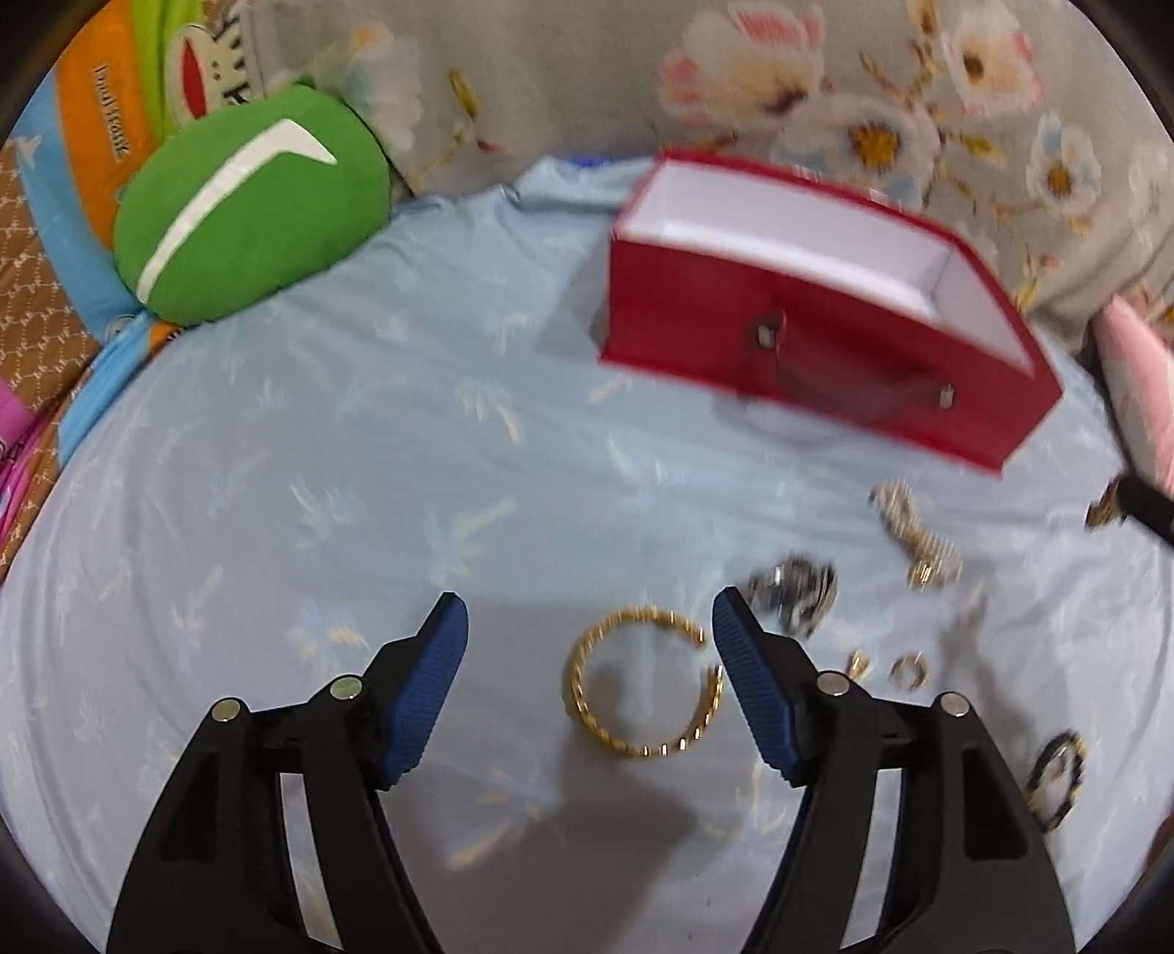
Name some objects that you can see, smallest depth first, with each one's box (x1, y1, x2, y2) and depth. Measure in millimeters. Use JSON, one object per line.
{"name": "gold bangle", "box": [568, 605, 723, 758], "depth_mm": 151}
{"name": "gold ring", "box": [889, 652, 928, 692], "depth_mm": 152}
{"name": "gold ring", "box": [845, 650, 871, 683], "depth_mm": 156}
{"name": "red box", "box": [602, 151, 1062, 471], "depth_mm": 212}

